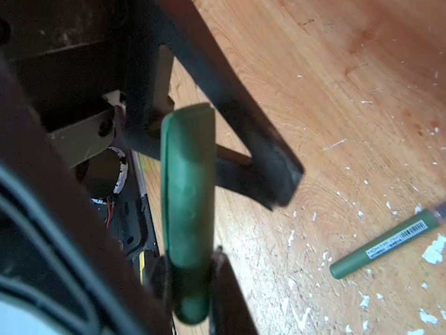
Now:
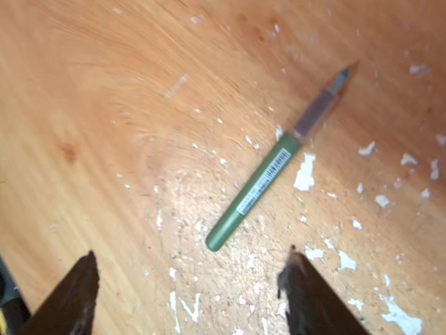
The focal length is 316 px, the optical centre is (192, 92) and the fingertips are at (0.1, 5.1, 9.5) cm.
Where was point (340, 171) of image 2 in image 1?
out of view
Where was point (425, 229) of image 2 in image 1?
out of view
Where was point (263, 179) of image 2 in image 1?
[395, 238]
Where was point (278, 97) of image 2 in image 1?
[424, 181]
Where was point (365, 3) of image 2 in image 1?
out of view
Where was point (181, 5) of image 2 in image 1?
[355, 88]
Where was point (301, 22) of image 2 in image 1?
out of view
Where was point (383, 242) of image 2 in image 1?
out of view
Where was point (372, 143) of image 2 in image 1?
out of view
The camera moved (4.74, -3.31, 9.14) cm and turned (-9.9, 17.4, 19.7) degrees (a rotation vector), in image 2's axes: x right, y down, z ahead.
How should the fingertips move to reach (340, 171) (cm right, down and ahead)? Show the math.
Same point in image 1: out of view, so can't triangulate
Depth ≈ 16.8 cm
Right of the camera ≈ 7.9 cm
Down from the camera ≈ 3.9 cm
From the fingertips = (right, down, depth) - fingertips = (7.9, 3.9, 16.8) - (0.1, 5.1, 9.5) = (7.8, -1.2, 7.3) cm
Is that point where the fingertips would close? no
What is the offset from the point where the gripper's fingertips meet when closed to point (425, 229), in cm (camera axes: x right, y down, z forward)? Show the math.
Same point in image 1: out of view, so can't triangulate
Depth ≈ 15.1 cm
Right of the camera ≈ 11.2 cm
Down from the camera ≈ 6.1 cm
From the fingertips = (right, down, depth) - fingertips = (11.2, 6.1, 15.1) - (0.1, 5.1, 9.5) = (11.1, 1.0, 5.6) cm
Is that point where the fingertips would close? no
